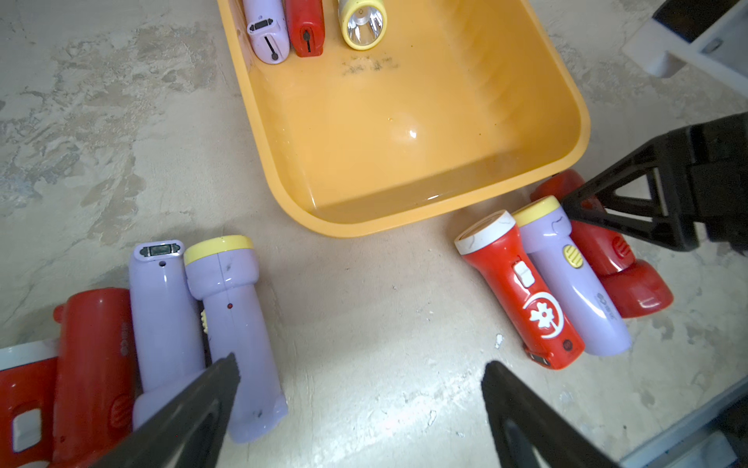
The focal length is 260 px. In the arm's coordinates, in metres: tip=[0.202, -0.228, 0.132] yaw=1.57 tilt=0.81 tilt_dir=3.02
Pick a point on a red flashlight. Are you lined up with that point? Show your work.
Red flashlight: pixel (489, 246)
Spot straight below the gripper: (346, 348)
Gap right in the image: about 0.105 m
Gap up in the image: about 0.068 m
Image right, in the arm's axes = (cos(yaw), sin(yaw)) = (cos(1.57), sin(1.57)) = (0.001, 1.000)
Image up, in the arm's axes = (-sin(yaw), cos(yaw)) = (-1.000, 0.001)
Move = gap right * image right + gap up * image up = 0.105 * (0.001, 1.000) + 0.068 * (-1.000, 0.001) = (-0.068, 0.105) m
New position = tip + move = (0.202, -0.228) + (-0.068, 0.105) = (0.134, -0.123) m
Length of the move = sqrt((-0.068)^2 + 0.105^2) = 0.125 m
Lined up (within 0.02 m)? 0.125 >= 0.02, so no
